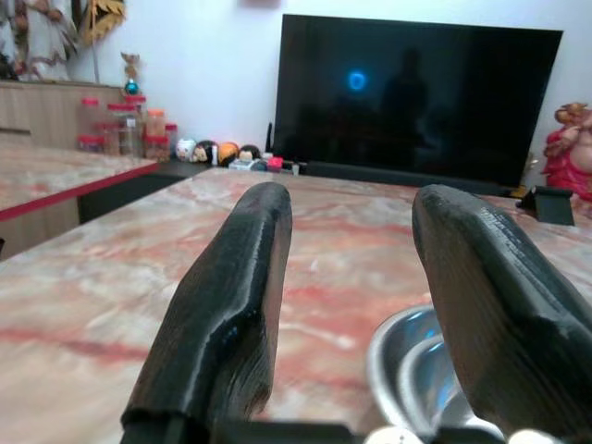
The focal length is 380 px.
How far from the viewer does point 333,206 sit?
0.681 meters

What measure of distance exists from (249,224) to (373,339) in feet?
0.626

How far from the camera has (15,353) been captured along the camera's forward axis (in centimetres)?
26.5

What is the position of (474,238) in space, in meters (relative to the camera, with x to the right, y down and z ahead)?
(0.032, 0.004, 0.068)

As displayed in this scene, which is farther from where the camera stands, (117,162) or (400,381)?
(117,162)

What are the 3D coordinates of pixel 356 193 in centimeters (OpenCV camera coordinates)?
(12.4, -5.0, 78.5)

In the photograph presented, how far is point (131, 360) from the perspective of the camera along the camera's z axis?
26.5cm

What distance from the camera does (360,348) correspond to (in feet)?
0.965

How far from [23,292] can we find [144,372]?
1.176ft

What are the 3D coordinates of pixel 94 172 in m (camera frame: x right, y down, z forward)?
(-0.436, -0.097, 0.811)

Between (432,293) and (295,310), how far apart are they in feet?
0.859

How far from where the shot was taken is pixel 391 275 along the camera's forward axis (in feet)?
1.397

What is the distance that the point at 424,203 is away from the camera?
95 millimetres

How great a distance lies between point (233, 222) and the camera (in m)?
0.074

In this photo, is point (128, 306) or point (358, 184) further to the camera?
point (358, 184)

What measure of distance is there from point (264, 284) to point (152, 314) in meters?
0.293

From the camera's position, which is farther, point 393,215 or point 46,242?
point 393,215

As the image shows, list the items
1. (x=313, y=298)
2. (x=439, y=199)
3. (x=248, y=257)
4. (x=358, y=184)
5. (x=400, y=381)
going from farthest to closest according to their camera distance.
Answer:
(x=358, y=184)
(x=313, y=298)
(x=400, y=381)
(x=439, y=199)
(x=248, y=257)

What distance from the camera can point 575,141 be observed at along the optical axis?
130.0cm

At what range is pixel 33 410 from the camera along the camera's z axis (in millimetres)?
221

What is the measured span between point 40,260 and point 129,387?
23.9 cm

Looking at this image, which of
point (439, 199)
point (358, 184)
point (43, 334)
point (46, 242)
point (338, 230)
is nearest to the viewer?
point (439, 199)

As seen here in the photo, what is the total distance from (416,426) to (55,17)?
190.4 cm
